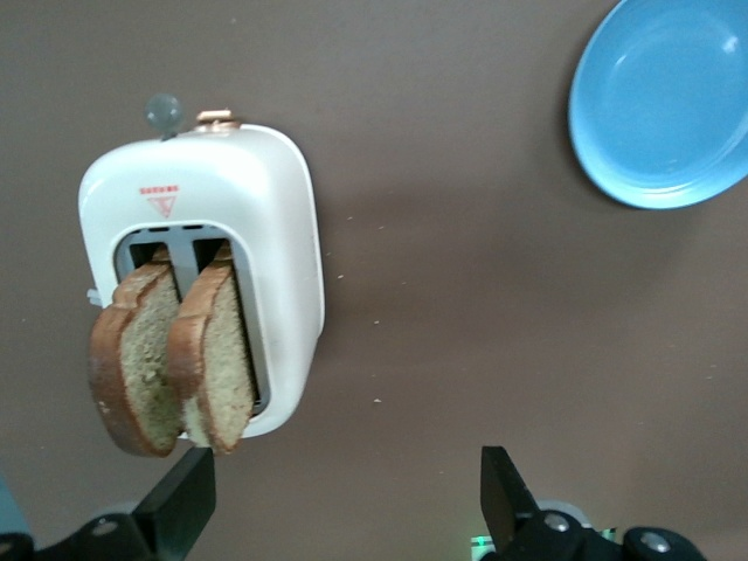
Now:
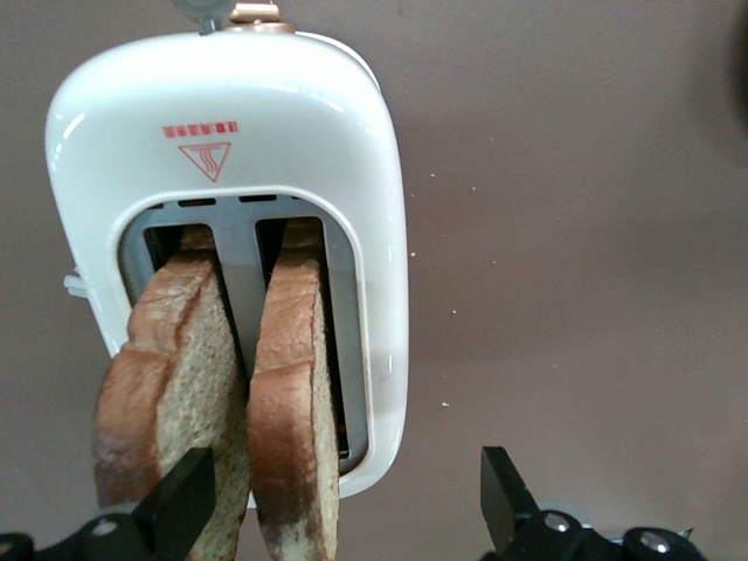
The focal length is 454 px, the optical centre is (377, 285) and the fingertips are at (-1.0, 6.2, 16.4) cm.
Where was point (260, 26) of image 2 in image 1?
[216, 125]
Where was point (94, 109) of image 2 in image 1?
[104, 179]
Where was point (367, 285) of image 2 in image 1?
[259, 279]
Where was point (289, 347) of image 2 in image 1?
[197, 307]
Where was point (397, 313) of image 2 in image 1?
[282, 298]
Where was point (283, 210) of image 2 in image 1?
[207, 234]
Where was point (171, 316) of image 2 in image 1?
[136, 289]
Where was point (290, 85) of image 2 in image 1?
[207, 166]
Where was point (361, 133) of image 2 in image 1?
[248, 190]
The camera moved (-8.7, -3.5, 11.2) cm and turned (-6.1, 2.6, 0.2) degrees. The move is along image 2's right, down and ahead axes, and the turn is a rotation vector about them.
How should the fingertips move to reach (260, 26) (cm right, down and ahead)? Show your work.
In image 1: (216, 125)
Lens distortion: small
Without the rotation = (216, 125) rotated by (6.1, -2.6, -0.2) degrees = (184, 65)
Shift in x = 184 - 260 = -76 px
Pixels from centre = 184 - 377 = -193 px
Depth = (focal length · move right - pixels from centre · move ahead) / shift = (454 · (-8.7) - (-193) · 11.2) / (-76) = (-3949.8 - (-2161.6)) / (-76) = -1788.2 / (-76) = 23.5 cm
Right of the camera ≈ -6.2 cm
Down from the camera ≈ -13.5 cm
From the fingertips = (right, down, depth) - fingertips = (-6.2, -13.5, 23.5) - (-1.0, 6.2, 16.4) = (-5.2, -19.7, 7.1) cm
Between the fingers? no
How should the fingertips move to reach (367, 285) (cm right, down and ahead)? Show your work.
In image 1: (259, 279)
Lens distortion: small
Without the rotation = (259, 279) rotated by (6.1, -2.6, -0.2) degrees = (236, 230)
Shift in x = 236 - 367 = -131 px
Pixels from centre = 236 - 377 = -141 px
Depth = (focal length · move right - pixels from centre · move ahead) / shift = (454 · (-8.7) - (-141) · 11.2) / (-131) = (-3949.8 - (-1579.2)) / (-131) = -2370.6 / (-131) = 18.1 cm
Right of the camera = (x - centre x) · depth / focal length = (367 - 377) · 18.1 / 454 = -0.4 cm
Down from the camera = (y - centre y) · depth / focal length = (285 - 285) · 18.1 / 454 = 0.0 cm
From the fingertips = (right, down, depth) - fingertips = (-0.4, 0.0, 18.1) - (-1.0, 6.2, 16.4) = (0.6, -6.2, 1.7) cm
Between the fingers? no
